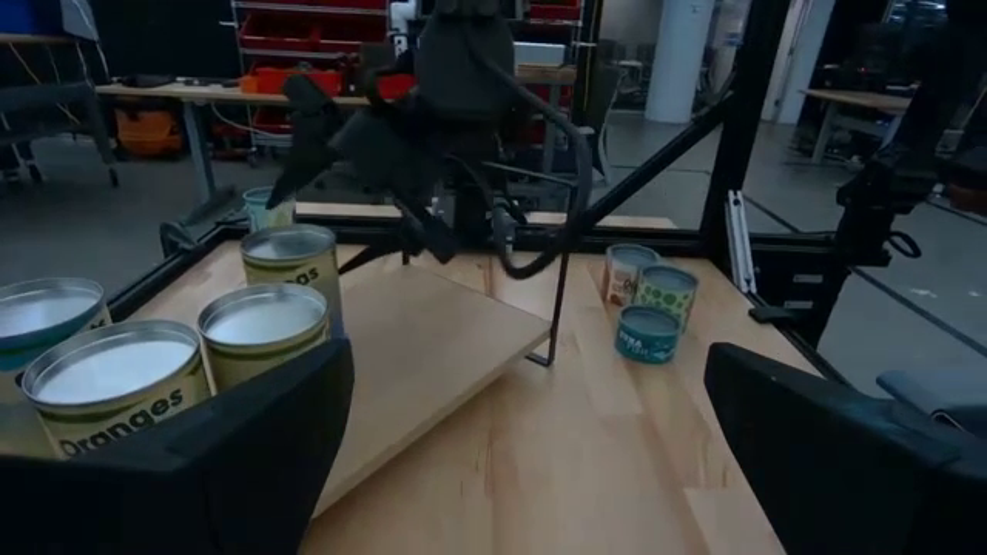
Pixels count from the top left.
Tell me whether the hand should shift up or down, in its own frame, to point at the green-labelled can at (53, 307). down
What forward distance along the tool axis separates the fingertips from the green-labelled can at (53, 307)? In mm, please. 159
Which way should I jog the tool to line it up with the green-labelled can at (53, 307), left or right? left
